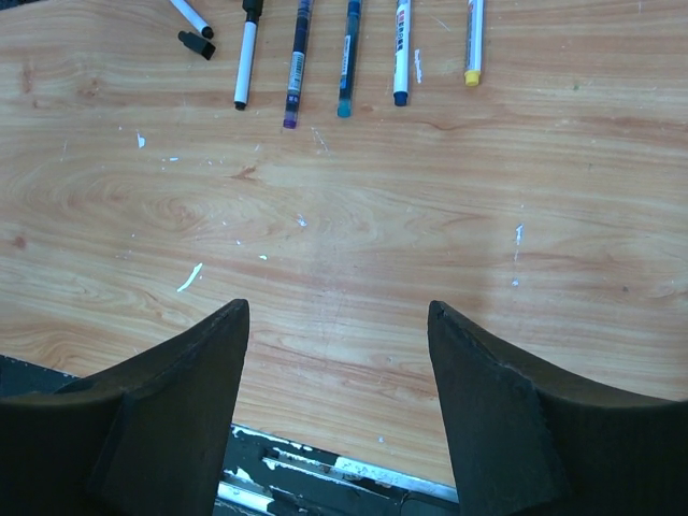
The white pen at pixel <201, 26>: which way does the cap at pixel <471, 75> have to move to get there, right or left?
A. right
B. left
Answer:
B.
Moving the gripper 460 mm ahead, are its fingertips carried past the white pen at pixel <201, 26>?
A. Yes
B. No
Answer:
A.
